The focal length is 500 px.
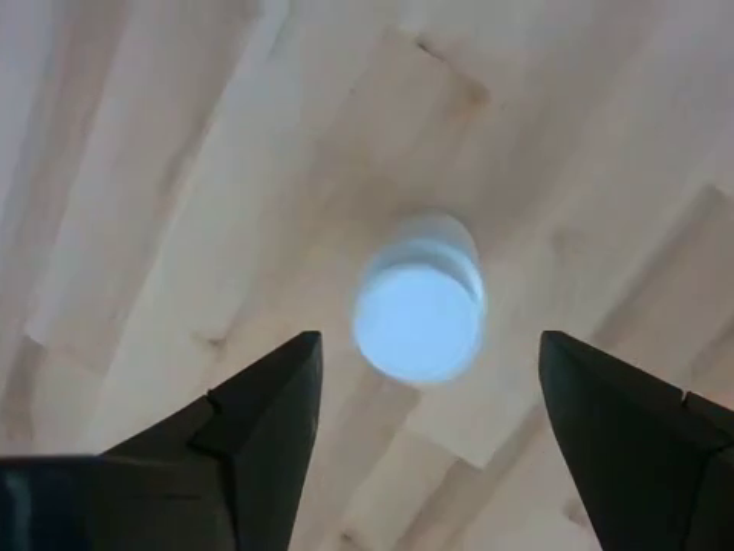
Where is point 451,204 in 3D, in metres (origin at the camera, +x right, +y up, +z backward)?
(0.035, 0.029, -0.201)

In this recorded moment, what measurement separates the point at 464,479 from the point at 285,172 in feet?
0.544

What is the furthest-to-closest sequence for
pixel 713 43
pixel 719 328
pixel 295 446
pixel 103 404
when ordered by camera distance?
1. pixel 103 404
2. pixel 719 328
3. pixel 713 43
4. pixel 295 446

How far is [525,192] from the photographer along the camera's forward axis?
19.5cm

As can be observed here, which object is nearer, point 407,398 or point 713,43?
point 713,43

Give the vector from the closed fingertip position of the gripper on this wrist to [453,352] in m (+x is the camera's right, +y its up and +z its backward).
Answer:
(0.008, -0.004, -0.032)

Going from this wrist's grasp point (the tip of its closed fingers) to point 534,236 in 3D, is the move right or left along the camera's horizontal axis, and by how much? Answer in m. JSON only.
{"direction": "right", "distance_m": 0.052}

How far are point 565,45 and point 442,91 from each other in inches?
1.84

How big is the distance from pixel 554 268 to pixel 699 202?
0.196ft

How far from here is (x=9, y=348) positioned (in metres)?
0.261

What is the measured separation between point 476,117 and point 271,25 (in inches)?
3.43

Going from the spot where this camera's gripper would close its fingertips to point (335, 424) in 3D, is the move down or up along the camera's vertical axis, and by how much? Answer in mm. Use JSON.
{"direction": "down", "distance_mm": 53}

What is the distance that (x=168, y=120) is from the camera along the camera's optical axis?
0.212 m

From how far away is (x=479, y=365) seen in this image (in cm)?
21.9

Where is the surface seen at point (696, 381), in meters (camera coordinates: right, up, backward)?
(0.143, -0.046, -0.206)

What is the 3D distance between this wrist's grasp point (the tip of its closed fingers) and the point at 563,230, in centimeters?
11.4

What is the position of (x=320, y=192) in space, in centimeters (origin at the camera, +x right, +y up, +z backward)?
(-1.9, 3.5, -21.0)

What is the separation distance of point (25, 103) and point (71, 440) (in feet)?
0.559

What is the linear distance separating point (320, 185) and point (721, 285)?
0.554 ft

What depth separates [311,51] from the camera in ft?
0.636

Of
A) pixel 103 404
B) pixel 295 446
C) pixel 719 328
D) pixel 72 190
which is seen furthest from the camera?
pixel 103 404

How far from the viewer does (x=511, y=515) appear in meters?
0.240

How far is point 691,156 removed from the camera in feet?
0.590

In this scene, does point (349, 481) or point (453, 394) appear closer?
point (453, 394)

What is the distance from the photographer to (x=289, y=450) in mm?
82

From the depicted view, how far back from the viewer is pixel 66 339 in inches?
9.89
